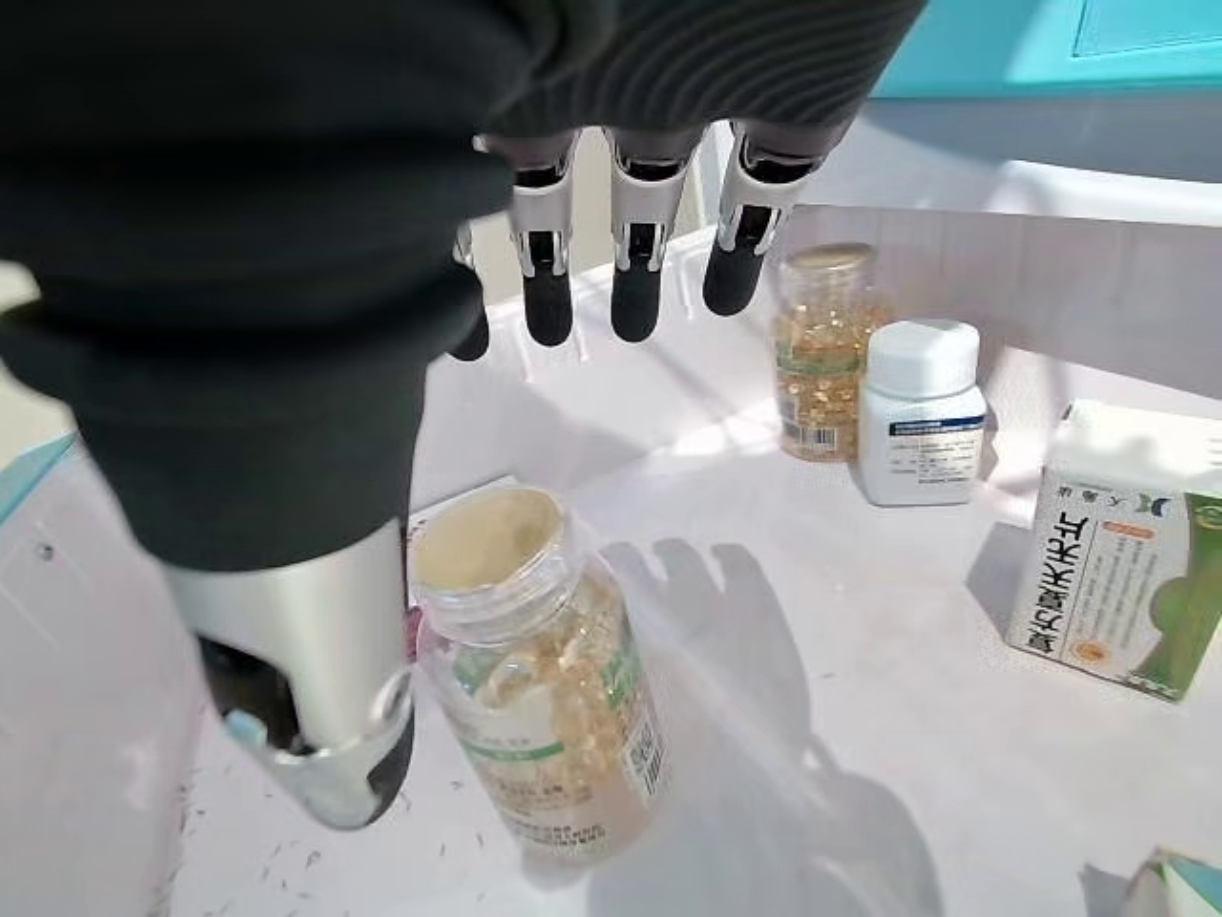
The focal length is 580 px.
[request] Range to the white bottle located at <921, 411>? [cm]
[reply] Roughly 22.7 centimeters.
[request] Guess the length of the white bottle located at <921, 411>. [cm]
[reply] Roughly 7.6 centimeters.
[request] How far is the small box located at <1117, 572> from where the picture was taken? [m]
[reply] Roughly 0.153 meters.
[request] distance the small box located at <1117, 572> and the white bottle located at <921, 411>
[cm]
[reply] Roughly 8.9 centimeters.
